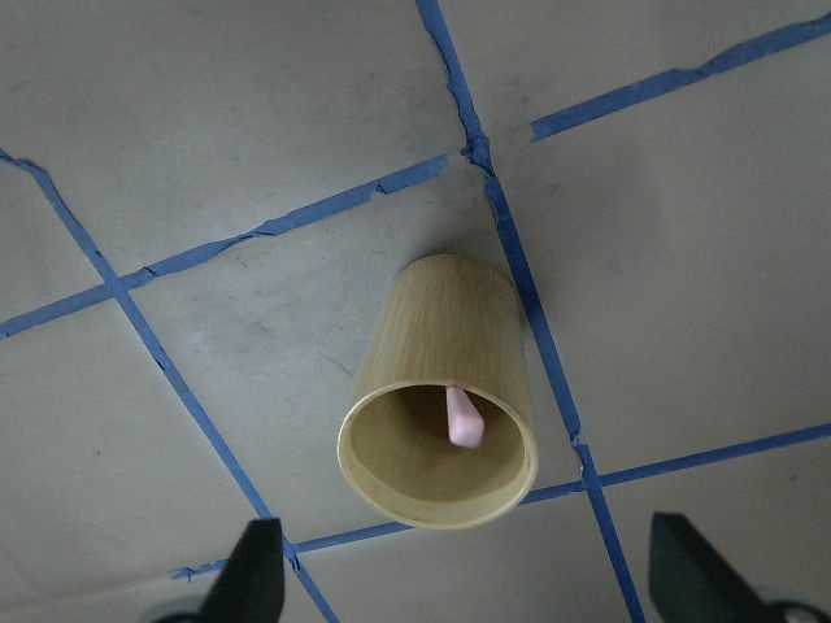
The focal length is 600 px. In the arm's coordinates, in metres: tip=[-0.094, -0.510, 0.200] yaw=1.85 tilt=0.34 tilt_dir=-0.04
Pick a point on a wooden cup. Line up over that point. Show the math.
Wooden cup: pixel (440, 343)
Going straight down, the gripper lands at: (472, 361)
Offset right in the image ≈ -0.014 m
Offset up in the image ≈ 0.003 m
Image right, in the arm's axes = (cos(yaw), sin(yaw)) = (cos(1.85), sin(1.85)) = (-0.276, 0.961)
Image up, in the arm's axes = (-sin(yaw), cos(yaw)) = (-0.961, -0.276)
Move = offset right × image right + offset up × image up = -0.014 × (-0.276, 0.961) + 0.003 × (-0.961, -0.276) = (0.001, -0.014) m
New position = tip + move = (-0.094, -0.510) + (0.001, -0.014) = (-0.093, -0.524) m
Length of the move = √(0.001² + (-0.014)²) = 0.014 m
Already lined up (within 0.02 m)? 0.014 < 0.02, so yes
